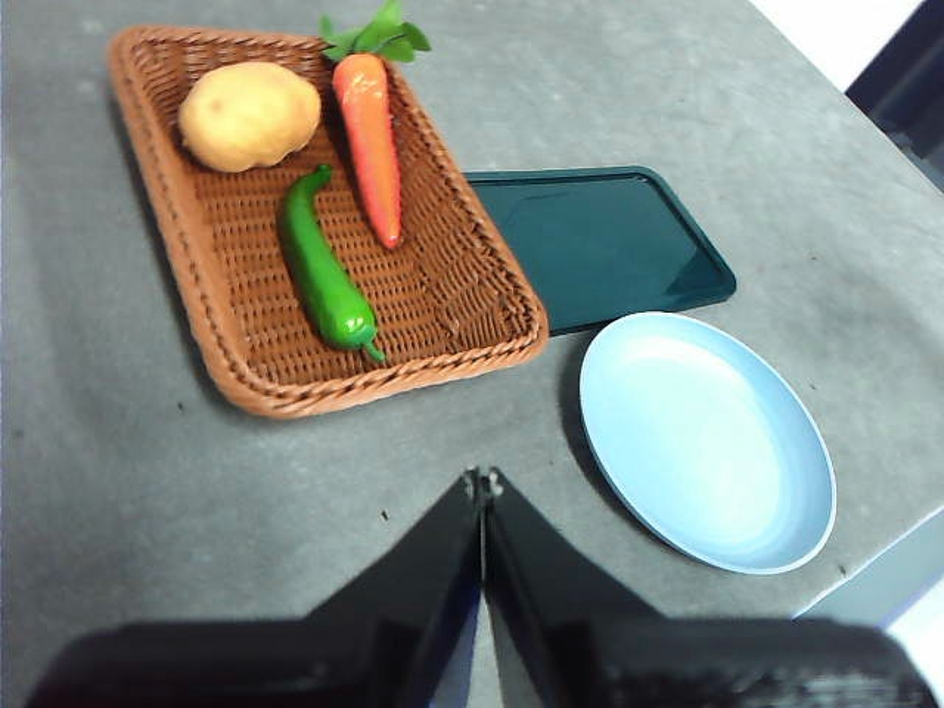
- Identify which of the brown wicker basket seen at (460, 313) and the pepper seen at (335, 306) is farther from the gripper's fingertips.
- the brown wicker basket
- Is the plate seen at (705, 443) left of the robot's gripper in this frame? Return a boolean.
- false
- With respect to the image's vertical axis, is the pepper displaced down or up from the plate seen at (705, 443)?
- up
